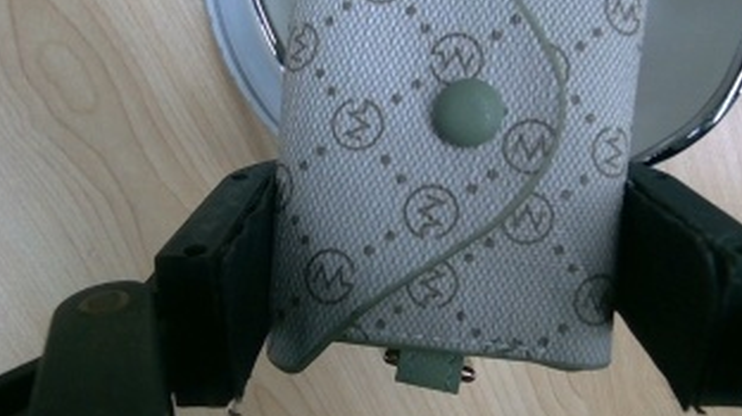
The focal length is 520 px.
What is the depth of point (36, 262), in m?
0.17
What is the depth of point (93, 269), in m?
0.18
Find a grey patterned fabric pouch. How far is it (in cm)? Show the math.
Location: (455, 115)
Endpoints: (284, 110), (626, 134)
Size in the image = √((626 − 284)² + (134 − 110)²) = 343 px
Real size ≈ 5.4 cm
Distance from the camera = focal length × real size / size in the image = 520 × 5.4 / 343 = 8.2 cm
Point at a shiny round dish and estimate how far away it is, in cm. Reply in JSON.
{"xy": [728, 29], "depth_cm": 12.3}
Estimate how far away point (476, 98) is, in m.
0.08
